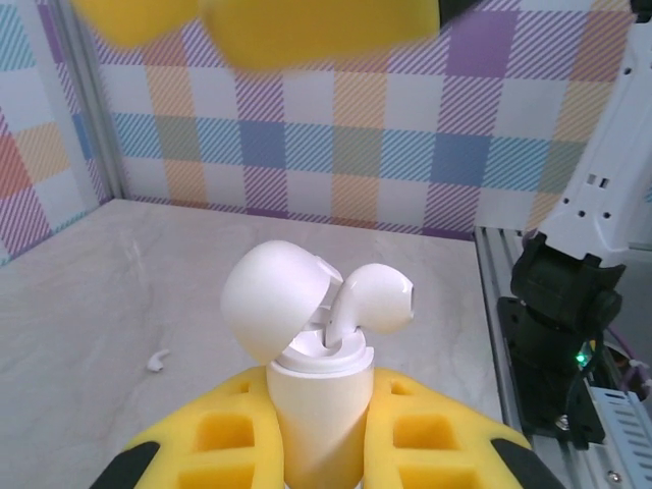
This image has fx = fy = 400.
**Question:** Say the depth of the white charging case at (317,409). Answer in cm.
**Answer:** Roughly 6.7 cm.

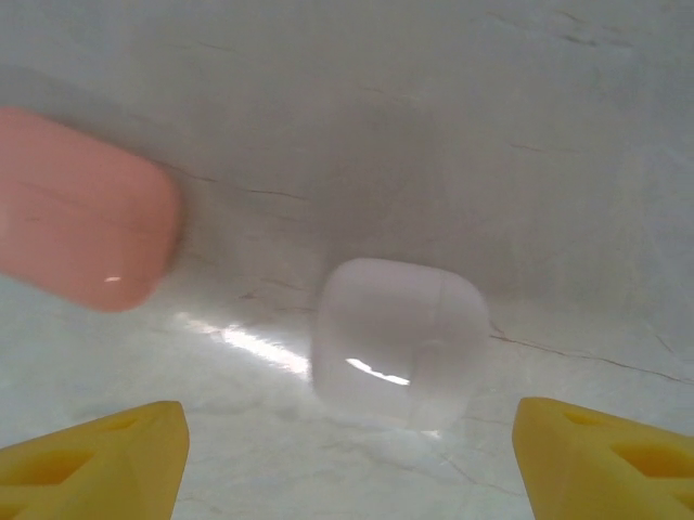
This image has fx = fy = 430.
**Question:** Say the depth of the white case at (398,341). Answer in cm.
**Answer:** Roughly 12.7 cm.

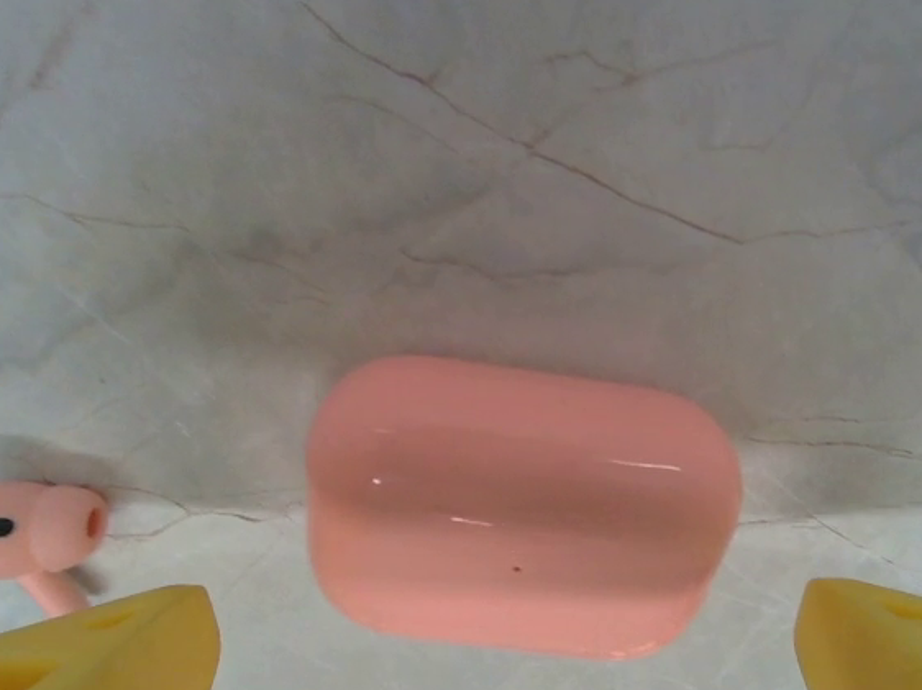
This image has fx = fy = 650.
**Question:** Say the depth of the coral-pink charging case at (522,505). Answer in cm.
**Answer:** Roughly 8.2 cm.

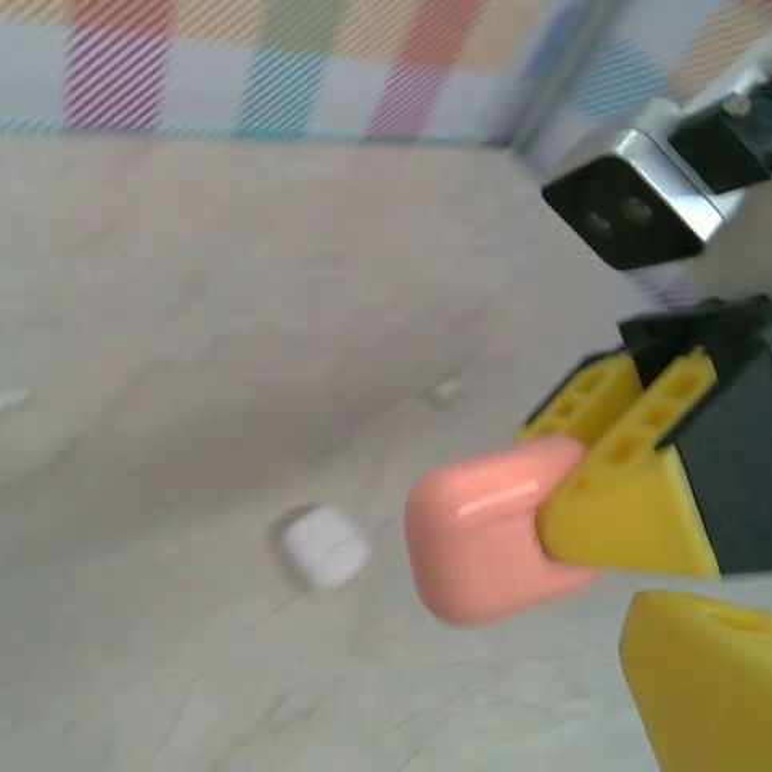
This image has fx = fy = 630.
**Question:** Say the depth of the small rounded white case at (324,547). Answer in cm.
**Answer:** Roughly 37.4 cm.

